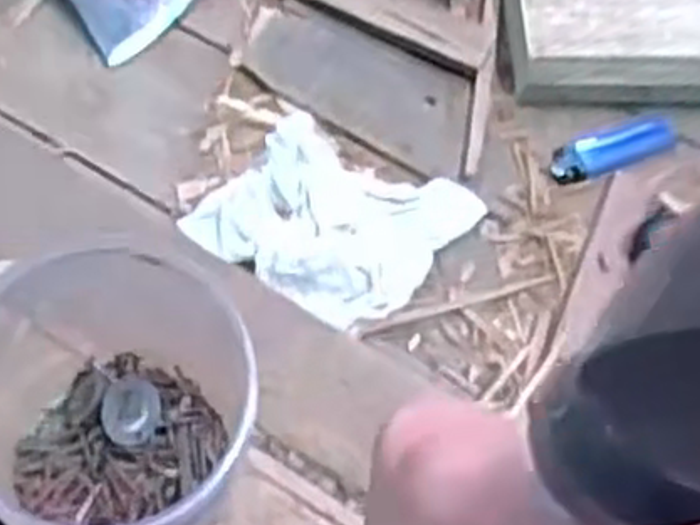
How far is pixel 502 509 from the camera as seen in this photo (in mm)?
201

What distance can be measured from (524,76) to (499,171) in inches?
2.41

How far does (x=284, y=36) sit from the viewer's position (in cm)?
72.8

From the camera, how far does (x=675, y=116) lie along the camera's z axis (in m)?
0.74

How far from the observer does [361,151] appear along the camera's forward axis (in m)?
0.71

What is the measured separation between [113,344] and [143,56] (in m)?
0.26

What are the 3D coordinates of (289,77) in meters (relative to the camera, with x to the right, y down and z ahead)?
(-0.038, -0.114, 0.720)

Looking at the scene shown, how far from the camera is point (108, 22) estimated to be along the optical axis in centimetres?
71.0

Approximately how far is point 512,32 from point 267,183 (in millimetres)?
187

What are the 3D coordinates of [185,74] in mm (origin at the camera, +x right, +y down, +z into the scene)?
(-102, -117, 717)

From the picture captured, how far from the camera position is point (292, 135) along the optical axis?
27.53 inches

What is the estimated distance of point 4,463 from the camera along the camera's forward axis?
0.48 metres

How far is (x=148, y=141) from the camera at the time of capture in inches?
27.42

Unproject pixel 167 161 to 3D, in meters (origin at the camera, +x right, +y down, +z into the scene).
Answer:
(-0.109, -0.060, 0.689)

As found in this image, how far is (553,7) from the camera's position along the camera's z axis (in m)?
0.73
